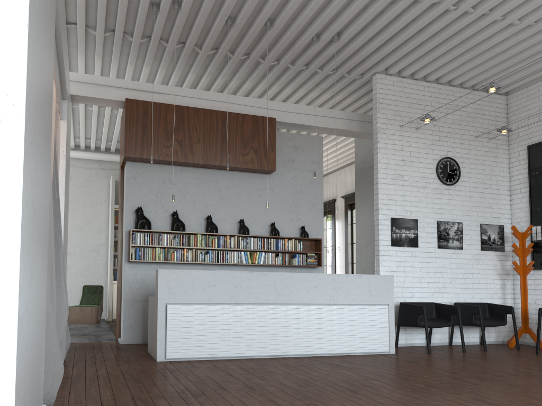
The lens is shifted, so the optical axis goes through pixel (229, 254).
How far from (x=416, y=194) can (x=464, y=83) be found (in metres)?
2.31

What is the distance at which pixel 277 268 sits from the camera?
8154 millimetres

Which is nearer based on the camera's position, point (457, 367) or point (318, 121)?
point (457, 367)

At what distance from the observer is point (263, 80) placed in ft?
27.1

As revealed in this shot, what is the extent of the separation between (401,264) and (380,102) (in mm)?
2728

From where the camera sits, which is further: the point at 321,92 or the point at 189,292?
the point at 321,92

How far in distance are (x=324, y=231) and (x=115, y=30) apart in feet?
33.1

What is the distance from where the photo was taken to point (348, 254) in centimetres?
1359

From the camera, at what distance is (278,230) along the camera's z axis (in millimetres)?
8098

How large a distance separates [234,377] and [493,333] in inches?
224

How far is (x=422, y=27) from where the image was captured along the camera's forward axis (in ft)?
21.0

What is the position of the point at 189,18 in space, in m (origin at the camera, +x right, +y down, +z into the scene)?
(-0.52, -3.30, 6.48)

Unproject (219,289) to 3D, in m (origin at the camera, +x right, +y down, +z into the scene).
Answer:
(-0.12, 0.46, 6.00)

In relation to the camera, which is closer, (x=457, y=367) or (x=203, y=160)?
(x=457, y=367)

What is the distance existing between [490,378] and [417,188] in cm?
383

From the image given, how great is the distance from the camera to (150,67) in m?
7.72

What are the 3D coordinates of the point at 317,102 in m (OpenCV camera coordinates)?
(1.77, -2.98, 9.06)

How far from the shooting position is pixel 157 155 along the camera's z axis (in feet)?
24.2

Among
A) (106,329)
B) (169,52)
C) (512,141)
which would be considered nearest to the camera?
(169,52)

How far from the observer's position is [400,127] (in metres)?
7.83

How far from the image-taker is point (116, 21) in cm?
648

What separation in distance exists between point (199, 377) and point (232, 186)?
4079 millimetres

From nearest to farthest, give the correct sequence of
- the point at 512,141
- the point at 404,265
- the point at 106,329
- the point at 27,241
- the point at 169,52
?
the point at 27,241 → the point at 169,52 → the point at 404,265 → the point at 512,141 → the point at 106,329
